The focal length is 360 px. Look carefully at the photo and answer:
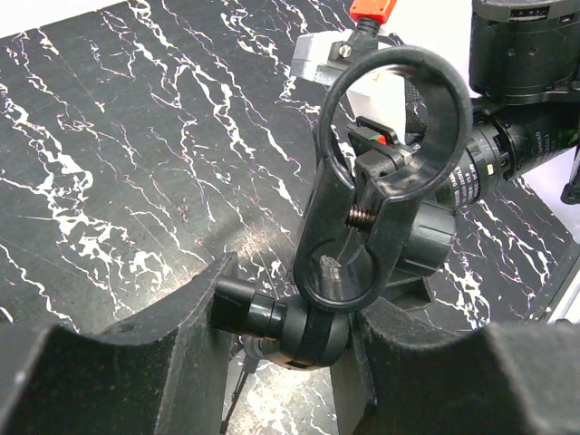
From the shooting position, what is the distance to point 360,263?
9.2 cm

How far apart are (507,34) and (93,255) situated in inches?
15.35

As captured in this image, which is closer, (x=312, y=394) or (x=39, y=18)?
(x=312, y=394)

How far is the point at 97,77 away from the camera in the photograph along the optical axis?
43.7cm

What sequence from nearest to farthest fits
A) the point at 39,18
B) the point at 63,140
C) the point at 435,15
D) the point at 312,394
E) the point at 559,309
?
the point at 312,394, the point at 63,140, the point at 39,18, the point at 559,309, the point at 435,15

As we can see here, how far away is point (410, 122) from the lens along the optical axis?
21.5cm

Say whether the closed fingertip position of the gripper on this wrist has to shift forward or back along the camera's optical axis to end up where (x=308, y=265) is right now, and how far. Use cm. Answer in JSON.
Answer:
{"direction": "back", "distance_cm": 6.0}

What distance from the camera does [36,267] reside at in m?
0.352

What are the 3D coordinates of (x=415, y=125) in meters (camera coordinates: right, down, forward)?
(0.081, -0.058, 0.216)

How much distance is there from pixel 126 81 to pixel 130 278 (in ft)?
0.829

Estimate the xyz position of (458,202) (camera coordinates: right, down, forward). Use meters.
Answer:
(0.106, -0.011, 0.215)

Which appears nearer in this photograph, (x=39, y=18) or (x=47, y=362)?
(x=47, y=362)

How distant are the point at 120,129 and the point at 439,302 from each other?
18.42 inches

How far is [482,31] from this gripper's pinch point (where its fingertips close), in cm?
15.9

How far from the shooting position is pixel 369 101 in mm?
196

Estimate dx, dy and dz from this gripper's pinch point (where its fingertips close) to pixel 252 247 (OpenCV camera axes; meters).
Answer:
(-0.035, 0.015, 0.278)

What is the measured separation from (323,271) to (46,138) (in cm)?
42.1

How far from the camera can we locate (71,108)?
41.5cm

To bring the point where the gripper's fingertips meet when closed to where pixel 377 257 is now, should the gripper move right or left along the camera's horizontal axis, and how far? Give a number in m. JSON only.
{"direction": "right", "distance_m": 0.024}

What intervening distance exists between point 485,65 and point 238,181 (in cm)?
30.9

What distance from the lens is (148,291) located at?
377 mm

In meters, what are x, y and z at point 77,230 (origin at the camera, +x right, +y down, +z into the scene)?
(-0.219, 0.011, 0.375)

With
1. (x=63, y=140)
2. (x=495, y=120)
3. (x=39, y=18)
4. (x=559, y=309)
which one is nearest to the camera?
(x=495, y=120)

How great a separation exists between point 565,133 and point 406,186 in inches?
7.72

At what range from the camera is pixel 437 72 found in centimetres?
6.6

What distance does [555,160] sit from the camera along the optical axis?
58.0 centimetres
